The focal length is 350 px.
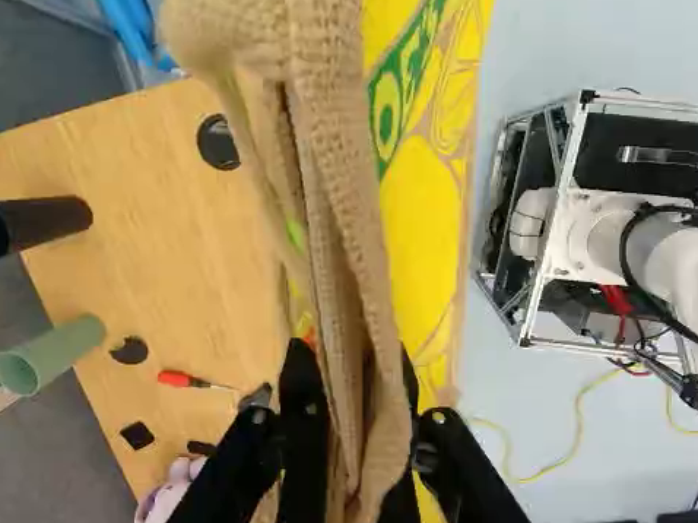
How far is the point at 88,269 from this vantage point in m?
0.713

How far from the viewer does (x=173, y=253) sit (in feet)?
2.228

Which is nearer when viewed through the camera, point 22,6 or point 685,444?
point 22,6

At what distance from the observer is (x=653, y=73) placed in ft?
3.569

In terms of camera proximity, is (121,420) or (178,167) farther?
(121,420)

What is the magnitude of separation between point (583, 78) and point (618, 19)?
0.582 ft

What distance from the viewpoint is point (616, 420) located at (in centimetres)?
143.9

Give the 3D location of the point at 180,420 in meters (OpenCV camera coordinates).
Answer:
(-0.389, 0.367, 0.801)

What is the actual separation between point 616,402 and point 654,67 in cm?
123.6

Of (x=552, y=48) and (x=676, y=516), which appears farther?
(x=676, y=516)

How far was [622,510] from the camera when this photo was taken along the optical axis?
1.571 m

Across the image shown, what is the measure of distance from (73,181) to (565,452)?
1.974 meters

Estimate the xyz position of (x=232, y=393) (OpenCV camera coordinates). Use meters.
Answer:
(-0.253, 0.289, 0.760)

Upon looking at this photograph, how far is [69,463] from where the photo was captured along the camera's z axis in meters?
0.780

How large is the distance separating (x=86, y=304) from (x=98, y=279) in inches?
2.78

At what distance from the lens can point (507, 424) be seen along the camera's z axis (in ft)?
4.958

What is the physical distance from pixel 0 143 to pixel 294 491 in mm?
906

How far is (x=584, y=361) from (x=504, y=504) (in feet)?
5.236

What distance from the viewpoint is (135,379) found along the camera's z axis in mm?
782

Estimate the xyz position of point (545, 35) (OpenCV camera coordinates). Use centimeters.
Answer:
(60.7, -69.6, 108.5)

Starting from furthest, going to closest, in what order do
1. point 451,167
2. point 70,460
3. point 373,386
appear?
point 70,460, point 451,167, point 373,386

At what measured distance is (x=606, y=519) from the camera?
1.597 m

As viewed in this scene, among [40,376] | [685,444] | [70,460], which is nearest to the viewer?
[40,376]
